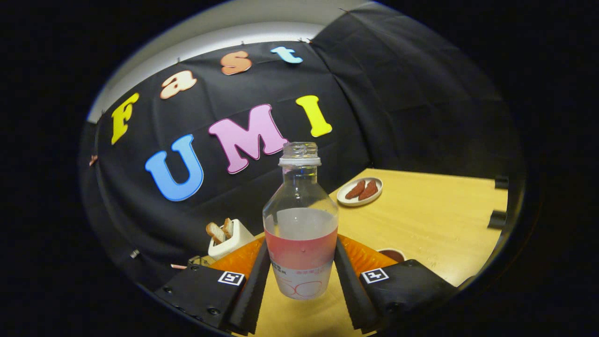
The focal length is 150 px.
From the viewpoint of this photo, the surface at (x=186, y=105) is 525 mm away.
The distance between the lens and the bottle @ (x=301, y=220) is 98 mm.
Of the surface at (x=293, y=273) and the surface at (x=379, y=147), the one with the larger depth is the surface at (x=379, y=147).
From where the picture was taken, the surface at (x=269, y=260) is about 114 mm away.
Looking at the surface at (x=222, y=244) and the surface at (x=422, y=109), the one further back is the surface at (x=422, y=109).
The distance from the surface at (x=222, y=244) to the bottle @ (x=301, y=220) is 377 mm.
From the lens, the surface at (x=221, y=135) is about 619 mm away.
